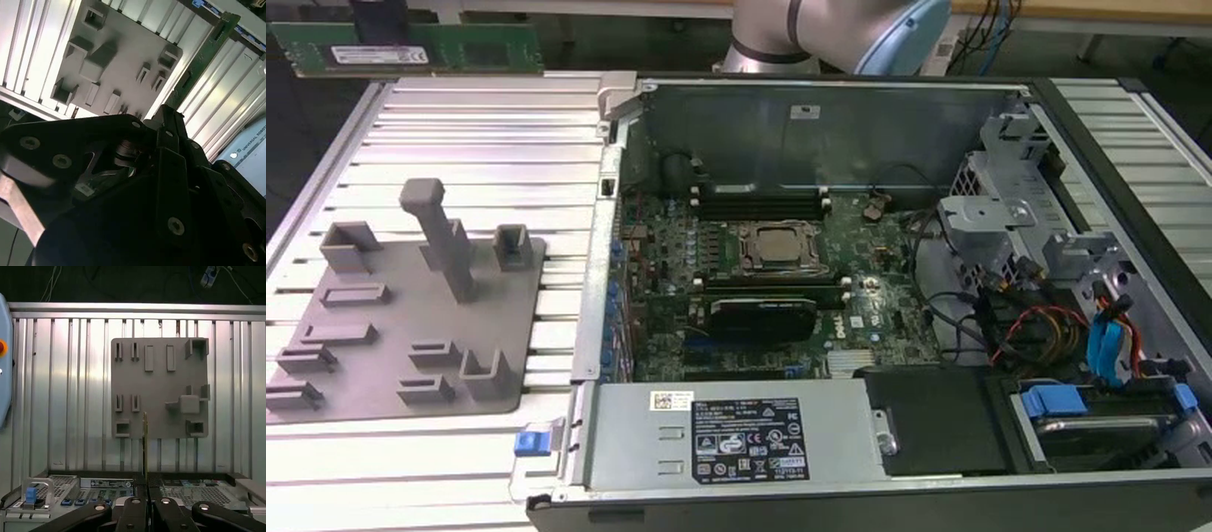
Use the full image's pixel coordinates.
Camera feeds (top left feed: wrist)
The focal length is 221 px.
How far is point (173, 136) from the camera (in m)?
0.13
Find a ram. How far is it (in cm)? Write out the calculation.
Position in the image: (200, 67)
Endpoints: (172, 106), (233, 14)
Apparent size = sqrt((233 - 172)**2 + (106 - 14)**2) = 110 px
Physical size ~ 8.2 cm
Depth = focal length * physical size / apparent size = 221 * 8.2 / 110 = 16.5 cm
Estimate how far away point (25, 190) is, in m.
0.07
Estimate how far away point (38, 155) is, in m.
0.07
